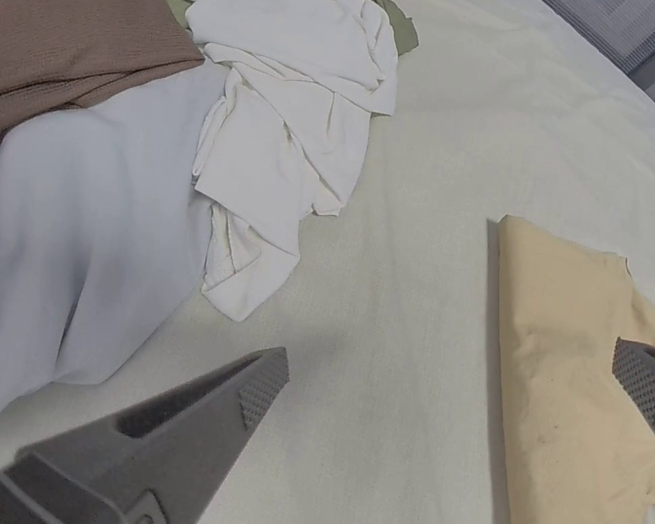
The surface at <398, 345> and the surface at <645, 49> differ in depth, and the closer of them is the surface at <398, 345>.
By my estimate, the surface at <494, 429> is 20.9 cm from the camera.
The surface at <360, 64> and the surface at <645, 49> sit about 124.5 cm from each other.
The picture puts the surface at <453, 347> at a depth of 22.3 cm.
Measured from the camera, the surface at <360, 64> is 24.0 cm away.
